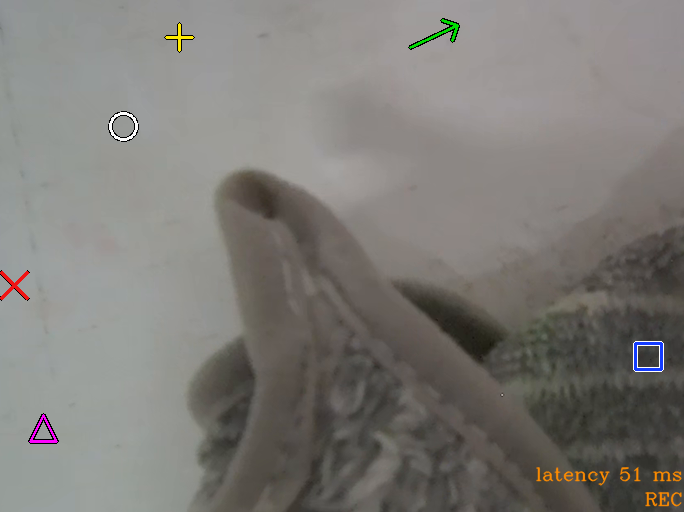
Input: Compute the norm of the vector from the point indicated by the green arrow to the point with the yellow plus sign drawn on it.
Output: Roughly 48 millimetres
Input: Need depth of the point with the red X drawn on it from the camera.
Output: Roughly 109 millimetres
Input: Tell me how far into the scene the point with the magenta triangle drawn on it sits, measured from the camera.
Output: Roughly 106 millimetres
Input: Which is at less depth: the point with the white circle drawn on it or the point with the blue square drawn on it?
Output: The point with the blue square drawn on it
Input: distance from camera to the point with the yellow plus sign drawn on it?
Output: Roughly 109 millimetres
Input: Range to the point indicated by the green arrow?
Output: Roughly 103 millimetres
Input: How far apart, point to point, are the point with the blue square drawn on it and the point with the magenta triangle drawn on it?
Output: Roughly 102 millimetres
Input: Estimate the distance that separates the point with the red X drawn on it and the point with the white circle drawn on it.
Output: Roughly 31 millimetres
